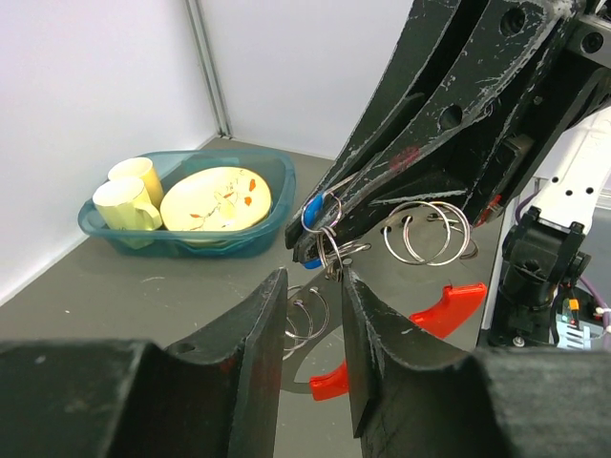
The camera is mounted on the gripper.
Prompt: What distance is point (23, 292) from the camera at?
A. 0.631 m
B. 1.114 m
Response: A

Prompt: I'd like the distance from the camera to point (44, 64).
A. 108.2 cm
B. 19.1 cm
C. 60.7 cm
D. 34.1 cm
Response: C

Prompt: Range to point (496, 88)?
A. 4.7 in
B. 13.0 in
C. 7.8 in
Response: A

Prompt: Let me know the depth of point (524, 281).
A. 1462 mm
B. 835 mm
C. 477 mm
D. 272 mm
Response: C

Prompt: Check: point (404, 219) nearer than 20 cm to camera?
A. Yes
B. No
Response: A

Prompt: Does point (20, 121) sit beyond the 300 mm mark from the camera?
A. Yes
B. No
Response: A

